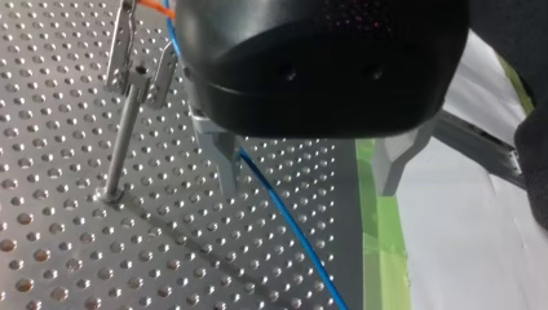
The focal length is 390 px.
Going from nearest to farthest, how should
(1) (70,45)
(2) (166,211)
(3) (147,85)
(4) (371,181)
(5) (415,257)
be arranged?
(3) (147,85) < (2) (166,211) < (1) (70,45) < (5) (415,257) < (4) (371,181)

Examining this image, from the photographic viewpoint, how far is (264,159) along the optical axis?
383 millimetres

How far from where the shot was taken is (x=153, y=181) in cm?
31.5

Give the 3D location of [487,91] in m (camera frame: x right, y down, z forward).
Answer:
(0.408, -0.149, 0.769)

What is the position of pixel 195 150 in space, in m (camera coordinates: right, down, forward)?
(-0.075, -0.015, 0.355)

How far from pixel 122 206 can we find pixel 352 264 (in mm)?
203

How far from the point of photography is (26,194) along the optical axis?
0.873 feet

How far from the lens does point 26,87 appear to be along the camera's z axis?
314 mm

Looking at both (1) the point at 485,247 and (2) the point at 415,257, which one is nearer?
(2) the point at 415,257

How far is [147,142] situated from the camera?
0.334m

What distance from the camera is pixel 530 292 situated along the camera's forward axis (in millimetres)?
454

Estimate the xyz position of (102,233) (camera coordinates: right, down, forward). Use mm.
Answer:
(-122, 46, 274)

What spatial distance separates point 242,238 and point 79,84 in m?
0.192

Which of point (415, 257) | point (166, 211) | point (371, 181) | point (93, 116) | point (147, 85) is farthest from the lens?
point (371, 181)

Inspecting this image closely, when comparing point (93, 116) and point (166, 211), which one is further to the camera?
point (93, 116)

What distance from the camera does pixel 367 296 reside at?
0.342m

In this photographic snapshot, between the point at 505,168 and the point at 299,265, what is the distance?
44.4 cm

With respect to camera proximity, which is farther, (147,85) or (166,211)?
(166,211)

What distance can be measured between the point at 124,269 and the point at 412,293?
25.6 centimetres

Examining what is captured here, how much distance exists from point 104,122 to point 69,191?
72 millimetres

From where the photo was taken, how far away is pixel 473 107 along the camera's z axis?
0.687 meters

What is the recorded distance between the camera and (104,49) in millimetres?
374

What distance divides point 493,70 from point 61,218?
2.894ft
